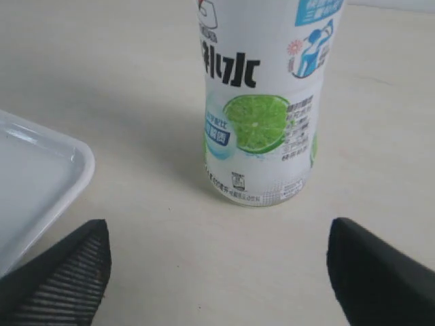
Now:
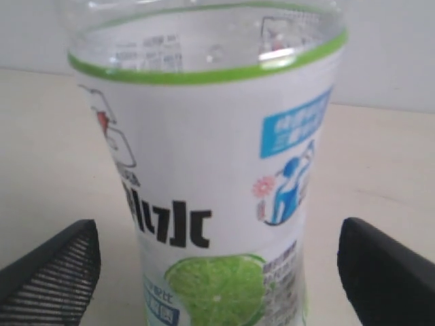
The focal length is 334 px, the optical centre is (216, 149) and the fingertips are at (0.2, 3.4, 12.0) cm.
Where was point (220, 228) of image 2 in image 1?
[264, 74]
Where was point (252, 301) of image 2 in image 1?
[277, 130]
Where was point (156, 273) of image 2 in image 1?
[218, 108]
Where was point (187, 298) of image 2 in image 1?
[236, 123]
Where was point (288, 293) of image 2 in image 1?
[302, 132]
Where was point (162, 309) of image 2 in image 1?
[219, 134]
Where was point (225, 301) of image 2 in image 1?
[260, 127]
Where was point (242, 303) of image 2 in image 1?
[271, 131]
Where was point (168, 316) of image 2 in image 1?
[222, 138]
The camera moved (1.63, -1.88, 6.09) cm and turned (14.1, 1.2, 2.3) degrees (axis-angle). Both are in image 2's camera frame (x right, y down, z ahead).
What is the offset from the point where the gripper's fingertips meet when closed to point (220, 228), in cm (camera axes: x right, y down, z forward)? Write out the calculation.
Same point in image 1: (264, 74)
Lens distortion: small
Without the rotation = (264, 74) rotated by (-14.1, -1.2, -2.3) degrees = (254, 156)
Parallax in y = 156 - 228 = -72 px
Pixels from centre = 156 - 149 = 7 px
Depth = (focal length * move down - pixels from centre * move ahead) / parallax = (334 * (-1.88) - 7 * 6.09) / (-72) = (-627.92 - 42.63) / (-72) = -670.55 / (-72) = 9.3 cm
Right of the camera = (x - centre x) * depth / focal length = (220 - 216) * 9.3 / 334 = 0.1 cm
Down from the camera = (y - centre y) * depth / focal length = (228 - 149) * 9.3 / 334 = 2.2 cm
Offset = (right, down, depth) - fingertips = (0.1, 2.2, 9.3) - (0.2, 3.4, 12.0) = (-0.1, -1.2, -2.7) cm
Between the fingers? no
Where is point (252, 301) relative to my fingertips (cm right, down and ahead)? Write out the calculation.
Same point in image 1: (277, 130)
Lens distortion: small
Without the rotation = (277, 130) rotated by (-14.1, -1.2, -2.3) degrees = (272, 211)
Parallax in y = 211 - 301 = -90 px
Pixels from centre = 211 - 149 = 62 px
Depth = (focal length * move down - pixels from centre * move ahead) / parallax = (334 * (-1.88) - 62 * 6.09) / (-90) = (-627.92 - 377.58) / (-90) = -1005.5 / (-90) = 11.2 cm
Right of the camera = (x - centre x) * depth / focal length = (252 - 216) * 11.2 / 334 = 1.2 cm
Down from the camera = (y - centre y) * depth / focal length = (301 - 149) * 11.2 / 334 = 5.1 cm
Offset = (right, down, depth) - fingertips = (1.2, 5.1, 11.2) - (0.2, 3.4, 12.0) = (1.0, 1.7, -0.8) cm
Between the fingers? maybe
